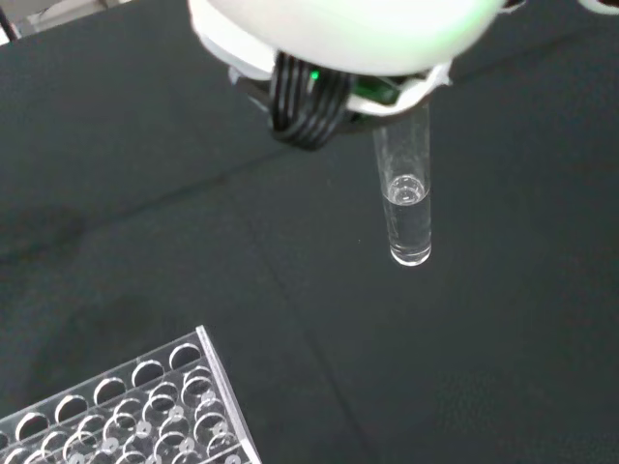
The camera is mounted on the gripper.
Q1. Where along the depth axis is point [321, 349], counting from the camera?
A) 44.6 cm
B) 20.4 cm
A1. A) 44.6 cm

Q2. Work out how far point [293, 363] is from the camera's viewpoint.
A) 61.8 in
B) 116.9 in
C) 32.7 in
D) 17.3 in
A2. D) 17.3 in

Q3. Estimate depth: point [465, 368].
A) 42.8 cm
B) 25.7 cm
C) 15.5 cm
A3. A) 42.8 cm

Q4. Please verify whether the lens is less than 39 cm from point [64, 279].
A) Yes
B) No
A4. B) No

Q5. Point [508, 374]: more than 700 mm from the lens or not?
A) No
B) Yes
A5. A) No

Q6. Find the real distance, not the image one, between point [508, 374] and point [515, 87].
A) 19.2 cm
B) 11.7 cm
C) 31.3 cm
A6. C) 31.3 cm

